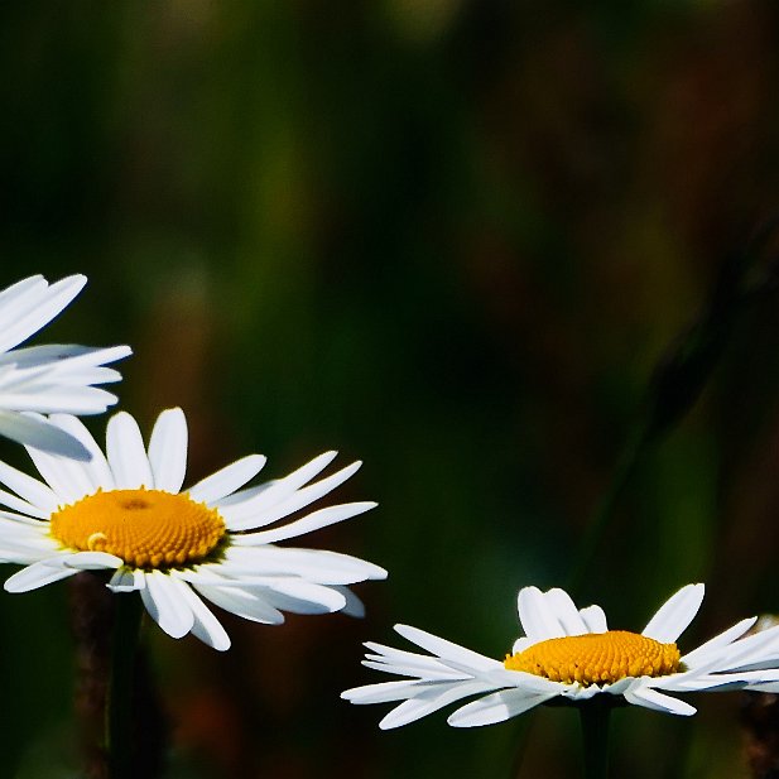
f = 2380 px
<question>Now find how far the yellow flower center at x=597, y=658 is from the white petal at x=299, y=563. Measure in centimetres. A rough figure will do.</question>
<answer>Around 3 centimetres.</answer>
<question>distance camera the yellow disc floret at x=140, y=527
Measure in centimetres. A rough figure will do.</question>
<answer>Around 22 centimetres.</answer>
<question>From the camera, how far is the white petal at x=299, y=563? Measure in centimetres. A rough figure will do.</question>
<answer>Around 22 centimetres.</answer>
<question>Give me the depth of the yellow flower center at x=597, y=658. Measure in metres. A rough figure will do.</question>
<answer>Around 0.21 metres.</answer>
